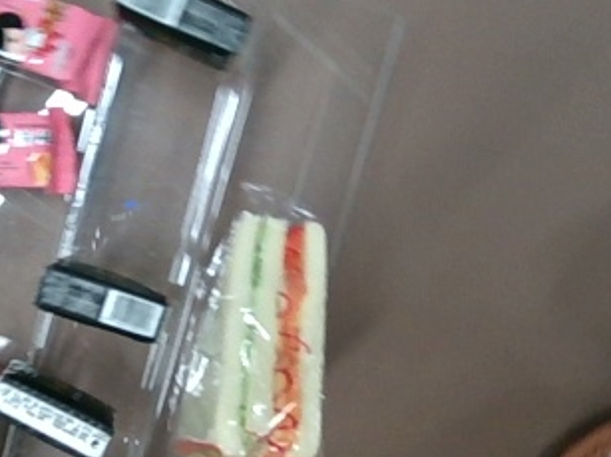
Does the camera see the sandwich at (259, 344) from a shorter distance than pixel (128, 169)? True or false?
true
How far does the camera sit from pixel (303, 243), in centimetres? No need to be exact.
42
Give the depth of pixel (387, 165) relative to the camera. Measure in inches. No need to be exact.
24
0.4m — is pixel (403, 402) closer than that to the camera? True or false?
false
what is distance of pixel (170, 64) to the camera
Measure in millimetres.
566
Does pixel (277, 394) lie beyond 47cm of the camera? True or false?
false
